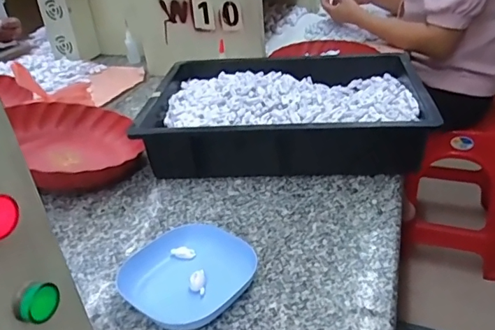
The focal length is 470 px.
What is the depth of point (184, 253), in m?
0.56
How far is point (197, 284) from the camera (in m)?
0.51
